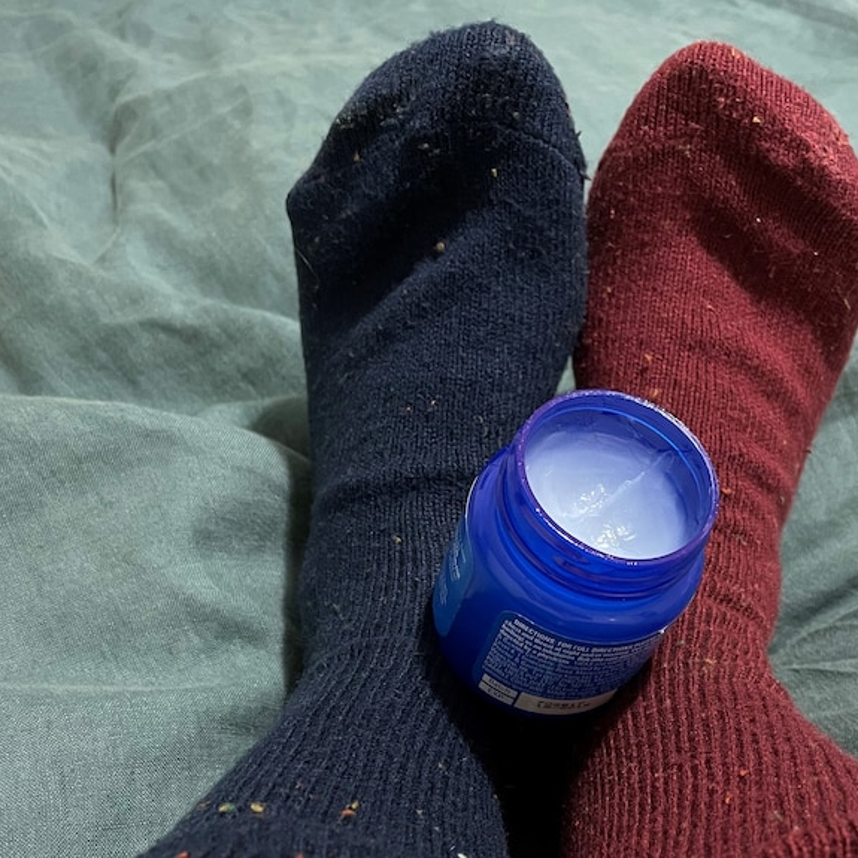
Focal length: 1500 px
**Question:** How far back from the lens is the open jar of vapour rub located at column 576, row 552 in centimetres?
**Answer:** Maybe 30.2cm.

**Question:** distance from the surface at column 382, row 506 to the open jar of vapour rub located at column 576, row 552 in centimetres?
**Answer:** 11.5cm or so.

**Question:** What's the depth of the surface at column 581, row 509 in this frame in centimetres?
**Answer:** I'd say 32.6cm.

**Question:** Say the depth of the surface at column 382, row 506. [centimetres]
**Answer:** Depth: 40.5cm.

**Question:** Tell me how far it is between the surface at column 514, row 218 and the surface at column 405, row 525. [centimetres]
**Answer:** It comes to 10.1cm.

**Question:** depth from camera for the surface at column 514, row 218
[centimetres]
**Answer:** The surface at column 514, row 218 sits about 44.2cm away.

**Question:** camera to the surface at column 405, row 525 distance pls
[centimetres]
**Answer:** Roughly 39.9cm from the viewpoint.

